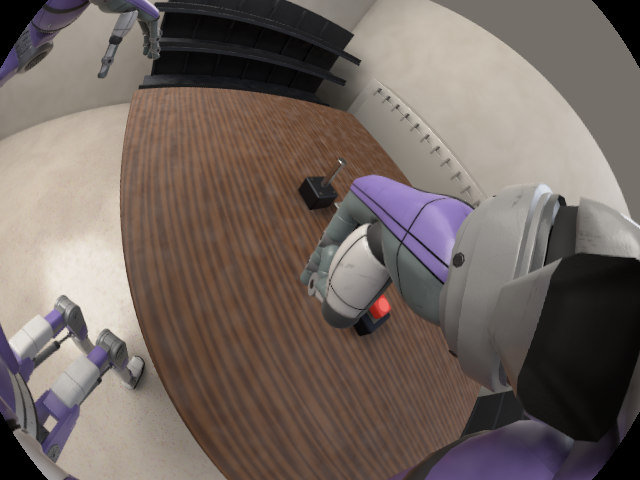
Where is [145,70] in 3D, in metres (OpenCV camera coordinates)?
(-1.646, -1.599, 1.134)

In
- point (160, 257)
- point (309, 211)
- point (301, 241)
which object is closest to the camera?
point (160, 257)

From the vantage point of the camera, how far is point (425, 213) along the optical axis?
67mm

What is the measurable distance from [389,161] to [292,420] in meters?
1.242

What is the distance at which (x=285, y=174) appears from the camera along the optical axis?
642 mm

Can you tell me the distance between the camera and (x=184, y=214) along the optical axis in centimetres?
41.3

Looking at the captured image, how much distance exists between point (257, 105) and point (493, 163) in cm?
175.5

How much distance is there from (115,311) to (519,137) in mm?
2864

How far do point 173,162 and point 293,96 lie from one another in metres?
1.515

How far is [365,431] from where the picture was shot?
35.2 centimetres

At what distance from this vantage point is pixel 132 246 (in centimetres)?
31.7

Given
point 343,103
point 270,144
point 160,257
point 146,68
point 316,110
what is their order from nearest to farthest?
point 160,257 < point 270,144 < point 316,110 < point 146,68 < point 343,103

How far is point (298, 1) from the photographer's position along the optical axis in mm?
1231

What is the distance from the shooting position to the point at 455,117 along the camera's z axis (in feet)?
4.686

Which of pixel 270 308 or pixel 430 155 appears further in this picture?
pixel 430 155

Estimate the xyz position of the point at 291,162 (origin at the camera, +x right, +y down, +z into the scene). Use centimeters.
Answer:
(-9.4, -25.6, 68.8)

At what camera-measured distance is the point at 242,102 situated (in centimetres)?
74.8

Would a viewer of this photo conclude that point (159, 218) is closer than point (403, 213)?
No

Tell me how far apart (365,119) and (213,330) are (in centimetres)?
173.4

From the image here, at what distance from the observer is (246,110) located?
729 millimetres

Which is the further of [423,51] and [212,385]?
[423,51]

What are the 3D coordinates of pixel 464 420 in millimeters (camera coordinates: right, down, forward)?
(537, 670, 485)

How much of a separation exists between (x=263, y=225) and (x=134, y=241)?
0.982 ft
